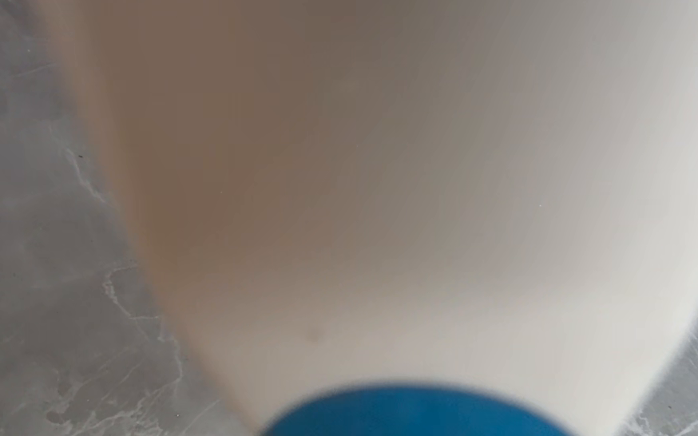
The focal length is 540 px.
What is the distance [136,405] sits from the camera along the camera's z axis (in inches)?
9.61

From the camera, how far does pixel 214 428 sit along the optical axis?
0.786 ft

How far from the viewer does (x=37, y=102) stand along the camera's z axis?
294 mm

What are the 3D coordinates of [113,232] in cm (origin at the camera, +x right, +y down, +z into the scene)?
(-10.5, 0.9, 27.1)

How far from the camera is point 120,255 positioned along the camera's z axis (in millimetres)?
268

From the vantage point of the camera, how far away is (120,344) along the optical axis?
0.253 metres

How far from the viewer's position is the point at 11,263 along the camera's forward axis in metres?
0.267

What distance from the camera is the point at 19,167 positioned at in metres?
0.282

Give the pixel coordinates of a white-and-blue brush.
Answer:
[414, 127]

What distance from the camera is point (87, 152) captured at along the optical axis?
0.935 ft
